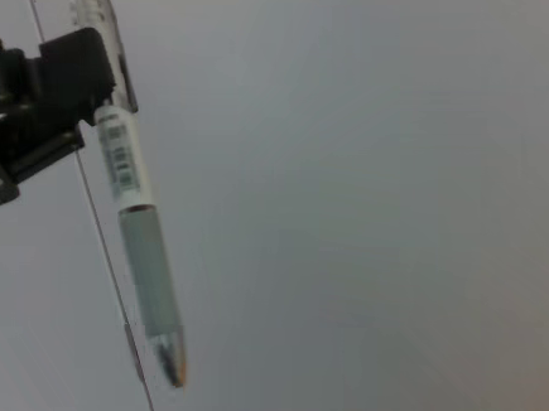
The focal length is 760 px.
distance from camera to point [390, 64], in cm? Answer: 47.6
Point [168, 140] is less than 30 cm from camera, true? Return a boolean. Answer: False
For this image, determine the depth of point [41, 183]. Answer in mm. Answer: 653
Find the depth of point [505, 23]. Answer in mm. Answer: 439
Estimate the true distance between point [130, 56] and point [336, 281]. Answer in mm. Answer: 233
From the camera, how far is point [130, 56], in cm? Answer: 58.6
